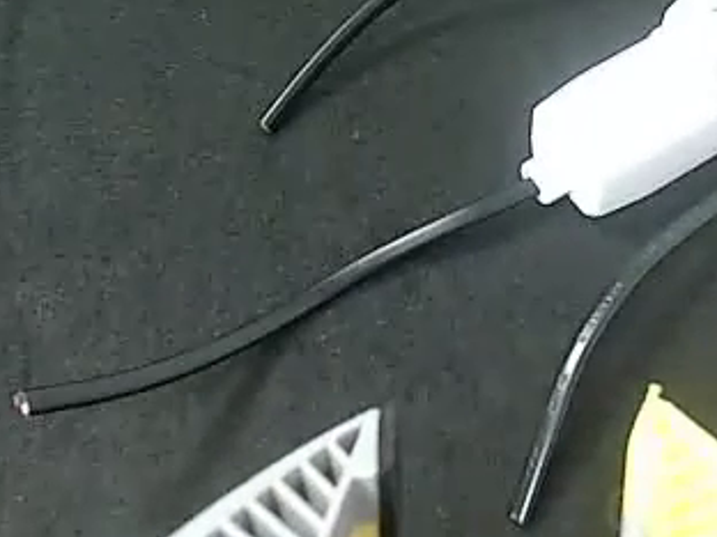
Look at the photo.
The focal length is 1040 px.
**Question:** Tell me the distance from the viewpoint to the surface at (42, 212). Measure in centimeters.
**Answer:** 26.1 cm

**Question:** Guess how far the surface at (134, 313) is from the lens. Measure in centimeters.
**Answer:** 24.3 cm

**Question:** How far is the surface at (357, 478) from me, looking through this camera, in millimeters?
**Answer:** 114 mm

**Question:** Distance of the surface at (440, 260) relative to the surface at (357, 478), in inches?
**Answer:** 5.2 in

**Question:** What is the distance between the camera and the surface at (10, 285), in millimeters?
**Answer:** 251 mm

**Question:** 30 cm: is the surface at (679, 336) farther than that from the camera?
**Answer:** no

